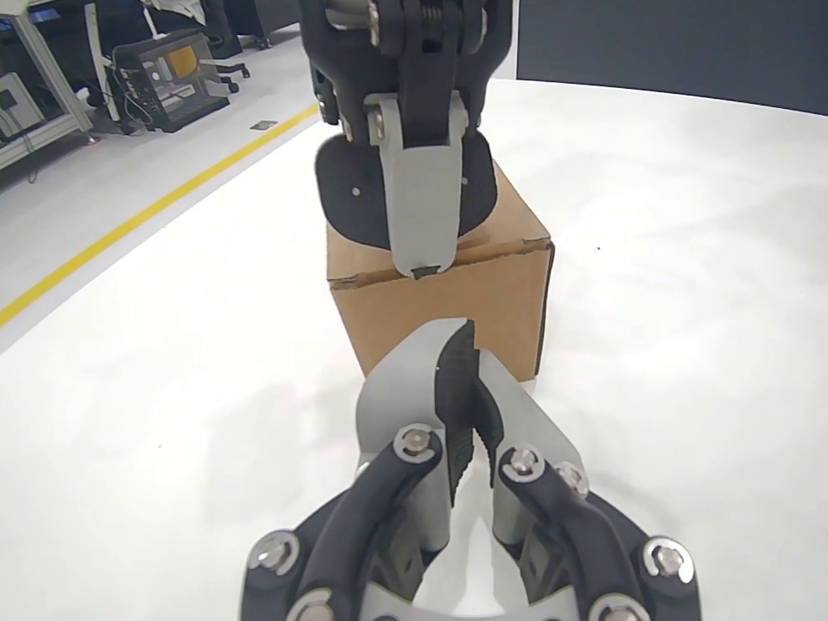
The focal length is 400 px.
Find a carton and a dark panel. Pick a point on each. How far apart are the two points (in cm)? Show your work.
Carton: at (503, 312), depth ~ 17.2 cm
Dark panel: at (699, 3), depth ~ 76.0 cm
Gap across the image ~ 83.8 cm
Depth gap = 76.0 - 17.2 = 58.8 cm
Total distance = sqrt(gap across the image**2 + depth gap**2) = sqrt(83.8**2 + 58.8**2) = 102.4 cm
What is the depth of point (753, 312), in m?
0.231
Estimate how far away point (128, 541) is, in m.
0.166
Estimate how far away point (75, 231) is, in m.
1.564
